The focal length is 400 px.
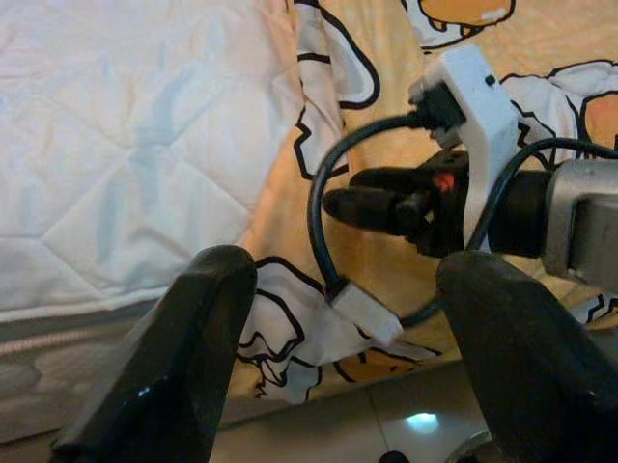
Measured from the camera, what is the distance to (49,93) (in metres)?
0.30

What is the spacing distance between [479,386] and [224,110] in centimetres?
29.4

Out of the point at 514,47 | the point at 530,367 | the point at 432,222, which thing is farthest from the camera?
the point at 514,47

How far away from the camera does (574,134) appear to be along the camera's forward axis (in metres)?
0.36

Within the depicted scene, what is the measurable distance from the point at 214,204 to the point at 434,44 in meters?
0.28

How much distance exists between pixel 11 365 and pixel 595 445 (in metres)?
0.36

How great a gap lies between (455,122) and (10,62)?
0.35m

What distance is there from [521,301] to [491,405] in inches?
0.89

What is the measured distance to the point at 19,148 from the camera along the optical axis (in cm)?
27.5

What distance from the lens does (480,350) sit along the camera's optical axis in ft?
0.27

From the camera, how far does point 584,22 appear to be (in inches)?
17.95

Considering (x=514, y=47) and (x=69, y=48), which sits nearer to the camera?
(x=69, y=48)

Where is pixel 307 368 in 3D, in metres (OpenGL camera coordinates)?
(-0.006, -0.127, -0.362)

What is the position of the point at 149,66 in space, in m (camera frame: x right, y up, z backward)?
(-0.142, 0.144, -0.338)

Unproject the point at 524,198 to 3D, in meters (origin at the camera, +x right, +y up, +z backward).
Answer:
(0.102, 0.016, -0.189)

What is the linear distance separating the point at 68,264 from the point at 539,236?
28.5 cm

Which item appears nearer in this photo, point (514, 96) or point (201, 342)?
point (201, 342)

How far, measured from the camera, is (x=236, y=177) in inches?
11.89

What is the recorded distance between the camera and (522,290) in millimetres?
74

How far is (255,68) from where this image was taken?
35.3 cm

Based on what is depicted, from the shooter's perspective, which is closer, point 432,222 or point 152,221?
point 432,222

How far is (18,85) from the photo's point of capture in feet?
1.00

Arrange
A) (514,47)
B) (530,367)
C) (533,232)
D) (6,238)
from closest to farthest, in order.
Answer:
(530,367)
(533,232)
(6,238)
(514,47)
